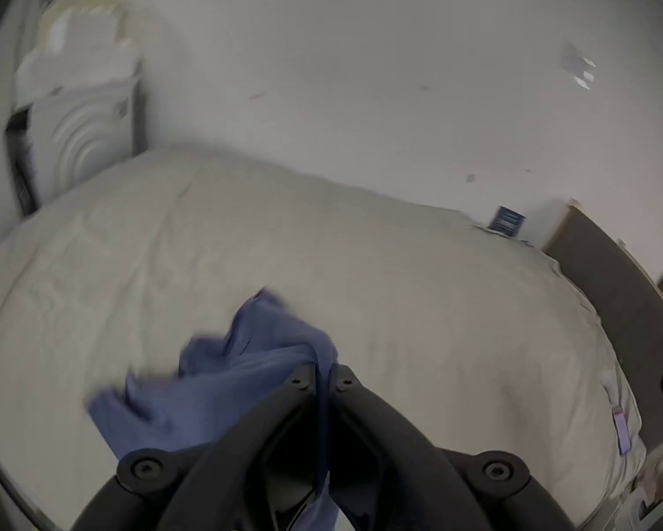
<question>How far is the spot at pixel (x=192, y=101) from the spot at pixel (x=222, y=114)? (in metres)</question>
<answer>0.177 m</answer>
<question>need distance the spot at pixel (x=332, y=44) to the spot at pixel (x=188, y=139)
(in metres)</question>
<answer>0.774 m</answer>
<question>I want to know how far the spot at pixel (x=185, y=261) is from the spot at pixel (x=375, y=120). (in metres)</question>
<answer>0.848 m</answer>
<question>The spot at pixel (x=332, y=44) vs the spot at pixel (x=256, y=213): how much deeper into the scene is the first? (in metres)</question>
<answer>0.091 m</answer>
